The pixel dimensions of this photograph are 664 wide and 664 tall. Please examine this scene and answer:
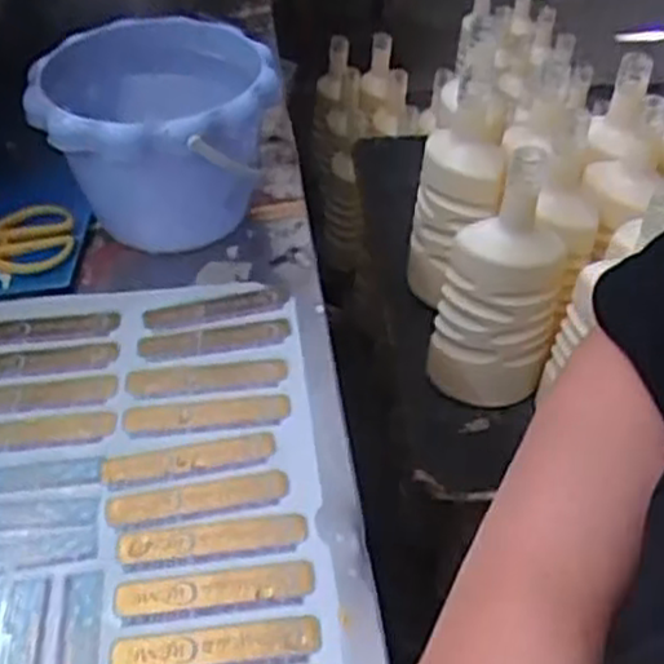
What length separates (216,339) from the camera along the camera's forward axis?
56.7 centimetres

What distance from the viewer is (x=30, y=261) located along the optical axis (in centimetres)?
60.6

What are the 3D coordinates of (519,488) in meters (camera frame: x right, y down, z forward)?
(0.072, 0.060, 0.343)

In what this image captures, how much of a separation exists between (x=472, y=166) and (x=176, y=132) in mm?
393

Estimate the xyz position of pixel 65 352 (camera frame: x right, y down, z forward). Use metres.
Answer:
(-0.163, 0.012, 0.558)

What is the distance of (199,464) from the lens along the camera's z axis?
489 millimetres

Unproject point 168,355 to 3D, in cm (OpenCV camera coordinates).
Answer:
(-9.9, 1.5, 55.2)

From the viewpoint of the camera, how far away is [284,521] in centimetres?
46.1

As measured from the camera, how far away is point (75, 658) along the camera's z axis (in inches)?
16.14

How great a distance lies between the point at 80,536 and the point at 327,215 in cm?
107.0

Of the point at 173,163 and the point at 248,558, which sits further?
the point at 173,163

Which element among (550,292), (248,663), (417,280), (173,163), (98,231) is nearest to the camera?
(248,663)

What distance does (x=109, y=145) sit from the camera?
1.740 feet

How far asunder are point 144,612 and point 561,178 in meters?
0.55

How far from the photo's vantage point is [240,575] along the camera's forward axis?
0.44m

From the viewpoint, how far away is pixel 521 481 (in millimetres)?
347

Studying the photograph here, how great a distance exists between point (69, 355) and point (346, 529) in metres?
0.21

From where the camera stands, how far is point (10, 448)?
1.650 feet

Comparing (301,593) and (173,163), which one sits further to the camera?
(173,163)

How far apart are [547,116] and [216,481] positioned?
1.758 ft

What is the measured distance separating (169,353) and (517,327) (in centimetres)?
35.9

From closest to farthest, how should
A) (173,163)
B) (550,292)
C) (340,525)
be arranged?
1. (340,525)
2. (173,163)
3. (550,292)

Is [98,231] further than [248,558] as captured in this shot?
Yes
